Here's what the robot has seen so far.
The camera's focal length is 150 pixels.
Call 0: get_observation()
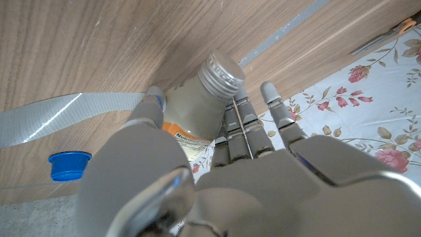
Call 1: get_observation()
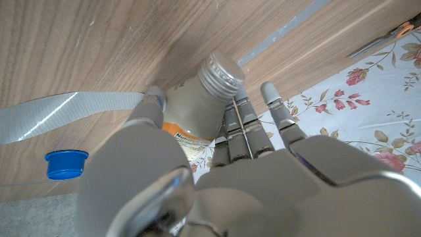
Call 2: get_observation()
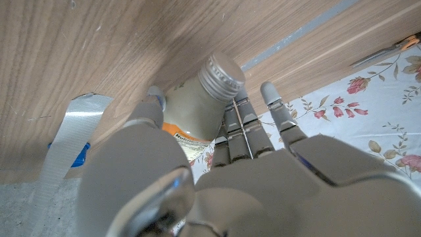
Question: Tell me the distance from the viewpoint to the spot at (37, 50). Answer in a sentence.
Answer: Its depth is about 0.160 m.

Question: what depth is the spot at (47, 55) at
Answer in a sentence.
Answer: It's 0.166 m away.

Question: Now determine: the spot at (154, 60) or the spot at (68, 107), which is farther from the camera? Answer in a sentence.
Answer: I think the spot at (68, 107).

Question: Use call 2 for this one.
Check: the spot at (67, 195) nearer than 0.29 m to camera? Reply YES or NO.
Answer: NO

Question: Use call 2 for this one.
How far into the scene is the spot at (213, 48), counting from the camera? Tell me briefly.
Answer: Depth: 0.211 m.

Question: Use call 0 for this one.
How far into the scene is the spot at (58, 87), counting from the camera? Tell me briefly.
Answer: Roughly 0.202 m from the viewpoint.

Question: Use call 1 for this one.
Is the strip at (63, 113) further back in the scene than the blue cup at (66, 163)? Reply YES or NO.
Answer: NO

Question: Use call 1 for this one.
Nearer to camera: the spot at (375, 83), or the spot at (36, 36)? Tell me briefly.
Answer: The spot at (36, 36), it seems.

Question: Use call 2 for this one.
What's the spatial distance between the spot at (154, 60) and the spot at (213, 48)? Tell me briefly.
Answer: Best guess: 0.085 m.

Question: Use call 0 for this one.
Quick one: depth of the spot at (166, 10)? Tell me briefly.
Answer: Around 0.161 m.

